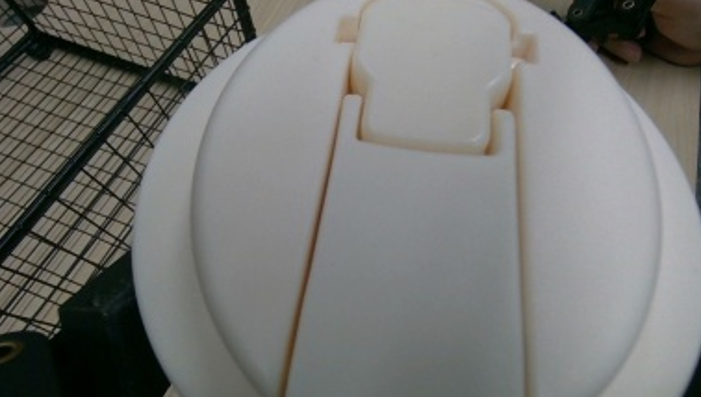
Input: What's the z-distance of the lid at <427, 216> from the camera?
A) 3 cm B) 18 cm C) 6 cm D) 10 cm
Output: C) 6 cm
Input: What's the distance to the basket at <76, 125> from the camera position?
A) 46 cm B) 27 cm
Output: B) 27 cm
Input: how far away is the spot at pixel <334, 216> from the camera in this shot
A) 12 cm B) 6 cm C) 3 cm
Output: B) 6 cm
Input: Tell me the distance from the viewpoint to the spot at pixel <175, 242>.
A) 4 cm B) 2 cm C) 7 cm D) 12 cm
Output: C) 7 cm
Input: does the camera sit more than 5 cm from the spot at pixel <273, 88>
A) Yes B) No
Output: A) Yes
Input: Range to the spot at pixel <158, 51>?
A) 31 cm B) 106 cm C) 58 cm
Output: A) 31 cm
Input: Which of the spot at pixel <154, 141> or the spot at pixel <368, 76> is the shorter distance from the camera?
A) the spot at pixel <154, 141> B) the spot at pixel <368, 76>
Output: B) the spot at pixel <368, 76>
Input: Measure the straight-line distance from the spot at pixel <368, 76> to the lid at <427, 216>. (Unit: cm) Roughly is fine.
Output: 3 cm
